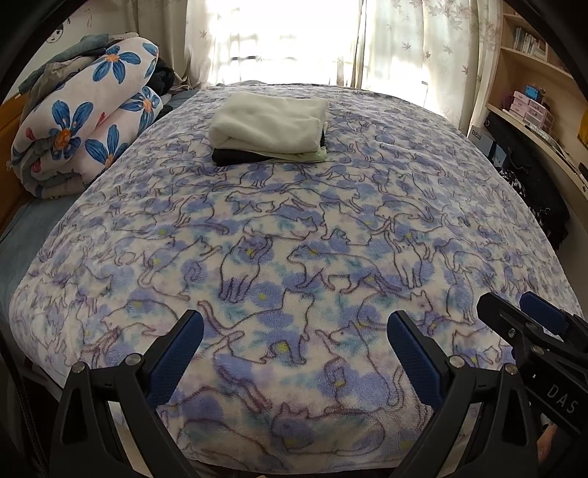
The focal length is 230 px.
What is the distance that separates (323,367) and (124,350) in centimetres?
23.3

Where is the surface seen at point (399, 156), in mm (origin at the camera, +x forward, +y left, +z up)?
(555, -305, 267)

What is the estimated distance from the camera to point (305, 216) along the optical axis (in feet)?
1.257

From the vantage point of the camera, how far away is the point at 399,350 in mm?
95

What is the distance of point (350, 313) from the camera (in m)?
0.265

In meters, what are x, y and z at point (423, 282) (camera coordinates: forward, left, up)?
(0.297, -0.195, -0.049)

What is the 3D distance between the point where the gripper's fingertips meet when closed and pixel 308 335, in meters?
0.129

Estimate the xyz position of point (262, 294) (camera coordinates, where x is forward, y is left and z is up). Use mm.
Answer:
(280, 38, -56)

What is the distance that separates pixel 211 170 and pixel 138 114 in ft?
1.708

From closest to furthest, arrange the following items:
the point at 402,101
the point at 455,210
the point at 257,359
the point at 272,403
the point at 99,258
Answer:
1. the point at 272,403
2. the point at 257,359
3. the point at 99,258
4. the point at 455,210
5. the point at 402,101

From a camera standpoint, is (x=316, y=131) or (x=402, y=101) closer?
(x=316, y=131)

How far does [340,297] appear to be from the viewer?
0.279 m

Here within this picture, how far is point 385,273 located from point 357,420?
20.6cm

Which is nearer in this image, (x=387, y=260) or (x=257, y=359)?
(x=257, y=359)

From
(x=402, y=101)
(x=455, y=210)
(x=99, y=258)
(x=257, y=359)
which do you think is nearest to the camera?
(x=257, y=359)

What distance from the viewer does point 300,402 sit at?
0.180 meters

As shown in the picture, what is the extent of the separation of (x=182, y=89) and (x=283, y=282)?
1433 mm

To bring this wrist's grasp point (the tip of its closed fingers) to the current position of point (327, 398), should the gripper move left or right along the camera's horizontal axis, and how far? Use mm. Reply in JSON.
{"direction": "right", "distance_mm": 34}

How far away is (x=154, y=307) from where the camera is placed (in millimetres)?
247

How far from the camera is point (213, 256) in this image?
0.318 metres

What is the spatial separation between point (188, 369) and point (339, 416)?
6.27 inches

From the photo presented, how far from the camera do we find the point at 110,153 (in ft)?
1.634

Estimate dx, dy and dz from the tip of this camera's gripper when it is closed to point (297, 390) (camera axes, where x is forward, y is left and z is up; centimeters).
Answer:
(6.0, -0.5, -10.3)

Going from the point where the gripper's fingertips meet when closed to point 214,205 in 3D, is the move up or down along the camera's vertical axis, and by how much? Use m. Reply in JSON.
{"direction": "up", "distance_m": 0.117}

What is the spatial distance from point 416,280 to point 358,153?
1.272ft

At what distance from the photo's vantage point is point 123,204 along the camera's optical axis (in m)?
0.394

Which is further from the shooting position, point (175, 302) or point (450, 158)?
point (450, 158)
